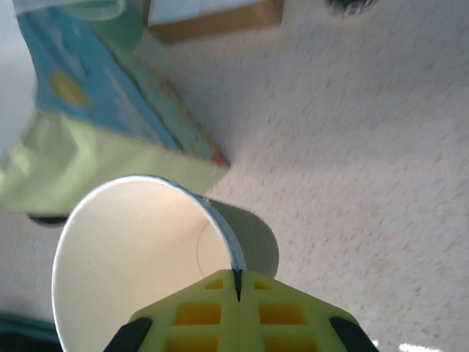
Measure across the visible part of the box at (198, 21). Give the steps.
True size: about 21.0 cm
Opposite edges: (143, 21), (281, 21)
Apparent size = 281 - 143 = 138 px
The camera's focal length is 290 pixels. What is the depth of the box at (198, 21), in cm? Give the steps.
Depth = focal length * true size / apparent size = 290 * 21.0 / 138 = 44.1 cm
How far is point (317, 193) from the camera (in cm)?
35.9
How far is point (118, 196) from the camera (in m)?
0.12
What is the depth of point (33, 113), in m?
0.17
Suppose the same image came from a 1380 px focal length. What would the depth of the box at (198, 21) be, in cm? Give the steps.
Depth = focal length * true size / apparent size = 1380 * 21.0 / 138 = 210.0 cm
